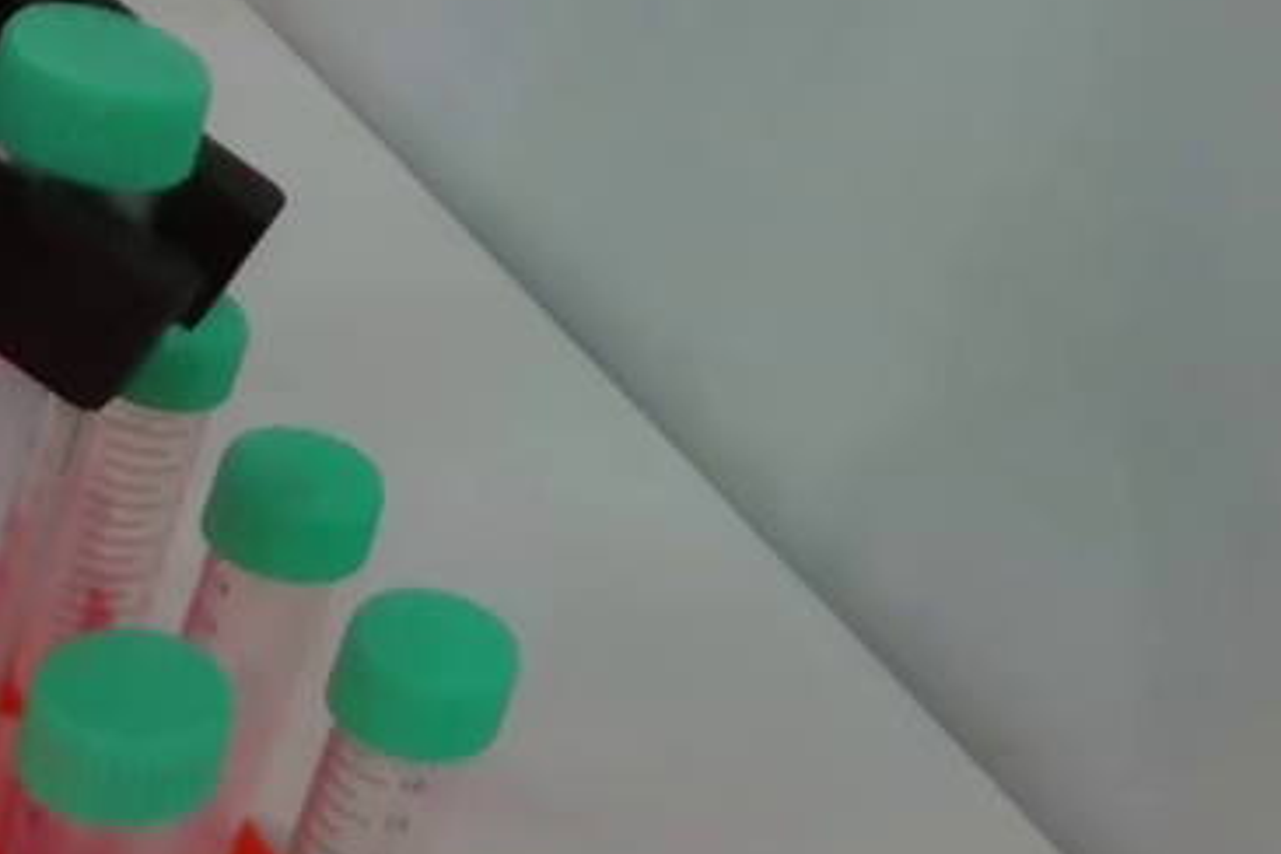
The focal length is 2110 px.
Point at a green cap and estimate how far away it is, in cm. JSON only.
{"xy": [425, 673], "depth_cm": 26.2}
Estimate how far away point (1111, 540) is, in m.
0.494
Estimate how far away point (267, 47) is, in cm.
70.3
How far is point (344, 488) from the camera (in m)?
0.278
